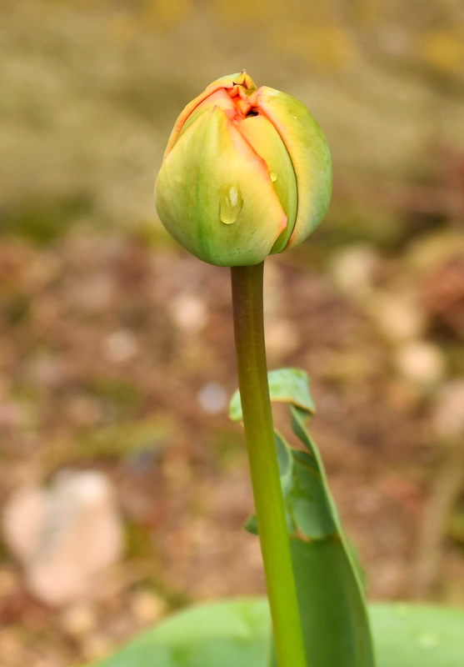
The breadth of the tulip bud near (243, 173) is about 1.7 in.
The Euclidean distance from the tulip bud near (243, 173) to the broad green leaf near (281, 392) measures 4.2 in.
